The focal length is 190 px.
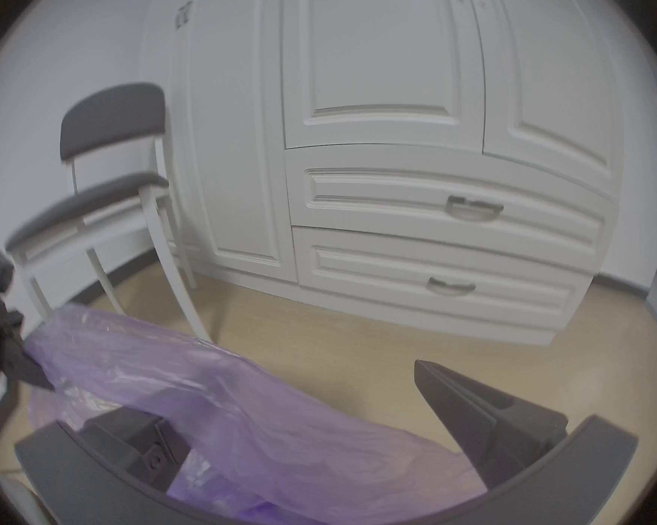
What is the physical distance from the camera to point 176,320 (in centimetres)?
52.7

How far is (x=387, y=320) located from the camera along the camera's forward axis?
0.530 metres

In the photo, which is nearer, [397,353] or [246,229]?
[397,353]

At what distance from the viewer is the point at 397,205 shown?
1.219 feet

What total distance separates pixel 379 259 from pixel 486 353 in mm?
388

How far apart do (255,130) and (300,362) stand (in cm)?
56.8

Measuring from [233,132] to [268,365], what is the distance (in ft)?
1.955

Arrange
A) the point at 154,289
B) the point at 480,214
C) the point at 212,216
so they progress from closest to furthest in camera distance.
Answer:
the point at 480,214 < the point at 212,216 < the point at 154,289

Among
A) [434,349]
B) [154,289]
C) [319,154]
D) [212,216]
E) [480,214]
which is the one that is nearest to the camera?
[480,214]

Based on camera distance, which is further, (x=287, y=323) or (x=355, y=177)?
(x=287, y=323)

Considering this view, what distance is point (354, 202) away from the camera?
40.2 centimetres

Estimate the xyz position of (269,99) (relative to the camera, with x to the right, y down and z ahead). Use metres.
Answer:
(-0.130, -0.372, 0.351)

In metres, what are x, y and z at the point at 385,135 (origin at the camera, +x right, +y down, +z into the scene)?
(0.108, -0.239, 0.322)

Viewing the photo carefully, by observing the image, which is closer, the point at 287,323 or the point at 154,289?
the point at 287,323

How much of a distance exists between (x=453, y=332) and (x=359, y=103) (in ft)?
1.942

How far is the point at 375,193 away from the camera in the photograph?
377 mm

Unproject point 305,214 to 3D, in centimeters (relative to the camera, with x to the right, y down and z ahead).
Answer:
(-5.3, -11.4, 45.4)

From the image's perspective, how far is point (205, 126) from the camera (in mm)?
432

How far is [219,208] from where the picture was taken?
550 mm

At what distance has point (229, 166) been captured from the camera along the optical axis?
46.8cm

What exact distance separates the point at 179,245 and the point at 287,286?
0.443 metres

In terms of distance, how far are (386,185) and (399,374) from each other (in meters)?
0.405

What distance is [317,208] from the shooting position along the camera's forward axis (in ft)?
1.433
